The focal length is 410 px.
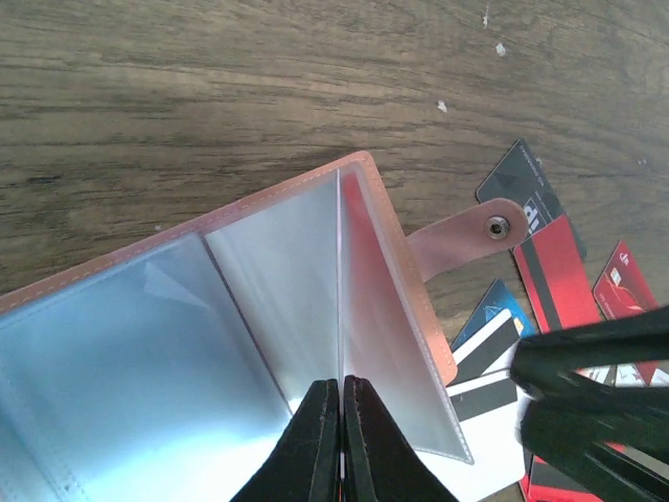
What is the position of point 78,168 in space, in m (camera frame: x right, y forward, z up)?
(-0.077, 0.121, 0.025)

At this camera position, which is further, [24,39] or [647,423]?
[24,39]

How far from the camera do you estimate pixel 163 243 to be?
0.423ft

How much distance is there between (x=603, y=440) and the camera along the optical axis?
3.63 inches

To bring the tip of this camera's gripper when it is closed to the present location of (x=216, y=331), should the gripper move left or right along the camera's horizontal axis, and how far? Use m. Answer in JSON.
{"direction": "left", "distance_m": 0.041}

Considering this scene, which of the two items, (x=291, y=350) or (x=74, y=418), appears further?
(x=291, y=350)

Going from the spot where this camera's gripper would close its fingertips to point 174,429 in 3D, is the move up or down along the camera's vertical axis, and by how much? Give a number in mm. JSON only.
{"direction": "down", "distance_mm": 20}

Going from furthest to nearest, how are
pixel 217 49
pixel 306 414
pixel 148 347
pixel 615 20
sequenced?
pixel 615 20 → pixel 217 49 → pixel 148 347 → pixel 306 414

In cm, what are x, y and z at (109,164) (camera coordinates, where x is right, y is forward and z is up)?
(-7.1, 12.5, 2.8)

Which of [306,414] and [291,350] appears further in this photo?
[291,350]

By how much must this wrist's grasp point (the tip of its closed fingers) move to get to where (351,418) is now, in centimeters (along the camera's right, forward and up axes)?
(0.2, -2.2, 0.5)

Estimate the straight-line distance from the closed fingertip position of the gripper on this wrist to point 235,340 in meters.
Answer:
0.06

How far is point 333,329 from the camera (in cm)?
15.5

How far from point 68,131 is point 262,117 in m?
0.06

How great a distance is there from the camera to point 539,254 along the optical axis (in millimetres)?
225

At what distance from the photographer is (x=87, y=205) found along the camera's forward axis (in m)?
0.12

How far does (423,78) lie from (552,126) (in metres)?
0.10

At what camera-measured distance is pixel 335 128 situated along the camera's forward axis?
0.17m

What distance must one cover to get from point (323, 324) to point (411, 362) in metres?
0.05

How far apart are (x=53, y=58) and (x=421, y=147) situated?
14.1 cm

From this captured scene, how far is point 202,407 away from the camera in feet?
0.43

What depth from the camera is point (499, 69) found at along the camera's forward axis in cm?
22.3

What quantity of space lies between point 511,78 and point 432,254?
0.12 m

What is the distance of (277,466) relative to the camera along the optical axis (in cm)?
5.7

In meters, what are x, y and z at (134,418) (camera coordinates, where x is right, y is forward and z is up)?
(-0.062, 0.122, -0.049)

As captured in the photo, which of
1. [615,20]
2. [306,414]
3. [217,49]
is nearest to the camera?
[306,414]

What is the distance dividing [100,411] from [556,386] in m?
0.13
